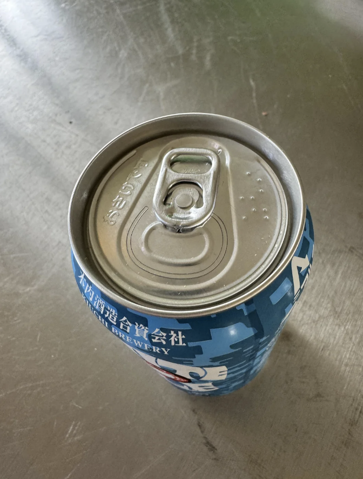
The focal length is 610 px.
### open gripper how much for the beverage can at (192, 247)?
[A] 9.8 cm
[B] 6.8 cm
[B] 6.8 cm

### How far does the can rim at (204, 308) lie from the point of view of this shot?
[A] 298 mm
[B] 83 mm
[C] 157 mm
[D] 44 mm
[C] 157 mm

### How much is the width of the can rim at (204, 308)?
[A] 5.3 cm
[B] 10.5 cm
[A] 5.3 cm

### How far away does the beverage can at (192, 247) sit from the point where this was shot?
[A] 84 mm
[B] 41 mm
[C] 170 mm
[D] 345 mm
[C] 170 mm

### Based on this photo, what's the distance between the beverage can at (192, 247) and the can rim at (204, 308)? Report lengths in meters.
0.020 m.

